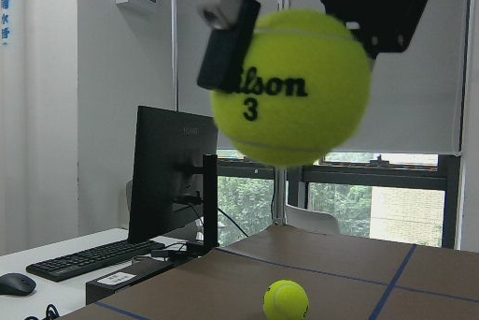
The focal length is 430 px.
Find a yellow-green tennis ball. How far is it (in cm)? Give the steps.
Pixel: (298, 103)
Edge pixels: (253, 158), (341, 21)
Size in the image = √((341 − 253)² + (158 − 21)²) = 163 px
Real size ≈ 7.8 cm
Depth = focal length × real size / size in the image = 430 × 7.8 / 163 = 20.6 cm
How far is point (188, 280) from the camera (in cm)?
85.0
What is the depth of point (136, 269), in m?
1.04
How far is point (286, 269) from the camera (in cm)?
92.7
